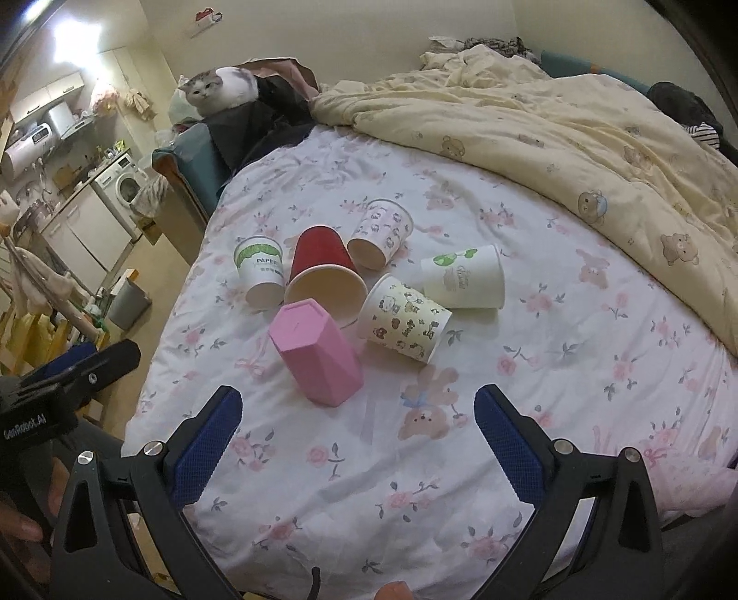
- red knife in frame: NO
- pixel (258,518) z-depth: 0.19 m
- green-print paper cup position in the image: (261,273)
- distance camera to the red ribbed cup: 0.27 m
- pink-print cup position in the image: (382,231)
